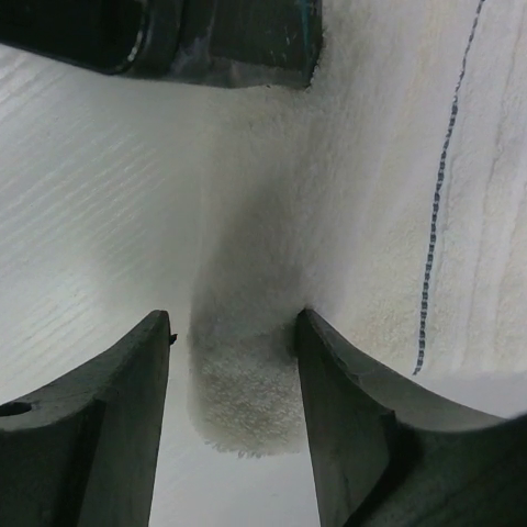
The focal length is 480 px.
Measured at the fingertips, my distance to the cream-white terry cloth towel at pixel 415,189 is 8.3 cm.
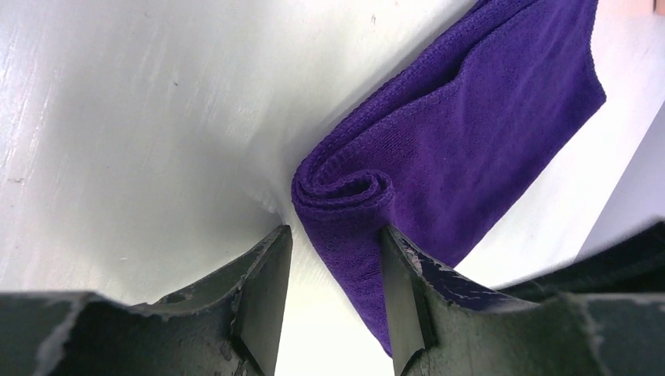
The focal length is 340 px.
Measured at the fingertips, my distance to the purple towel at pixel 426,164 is 6.4 cm.
